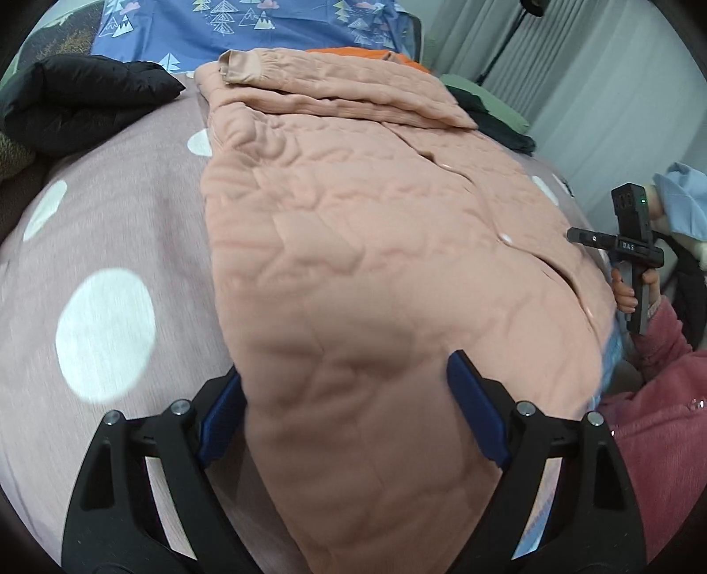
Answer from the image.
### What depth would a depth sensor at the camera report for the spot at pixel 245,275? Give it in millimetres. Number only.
111

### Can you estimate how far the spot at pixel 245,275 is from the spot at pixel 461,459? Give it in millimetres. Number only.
124

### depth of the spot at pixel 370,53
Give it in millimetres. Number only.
417

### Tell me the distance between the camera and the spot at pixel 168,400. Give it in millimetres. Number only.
85

